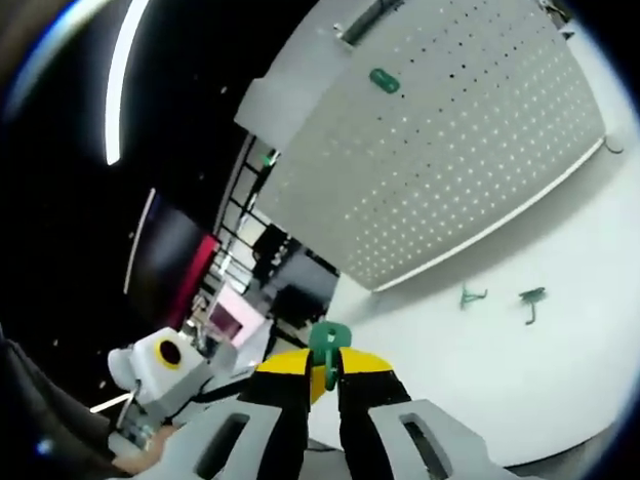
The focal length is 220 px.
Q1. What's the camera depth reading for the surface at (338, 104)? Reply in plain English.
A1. Around 27.9 centimeters.

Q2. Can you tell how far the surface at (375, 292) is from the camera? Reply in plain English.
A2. I'd estimate 54.5 centimeters.

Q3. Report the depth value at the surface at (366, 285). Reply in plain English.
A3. Somewhere near 53.8 centimeters.

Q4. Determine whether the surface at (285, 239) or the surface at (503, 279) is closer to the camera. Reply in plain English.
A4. It looks like the surface at (503, 279) is nearer.

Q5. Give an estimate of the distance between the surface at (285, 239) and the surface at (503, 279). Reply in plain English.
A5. It's about 316.2 centimeters.

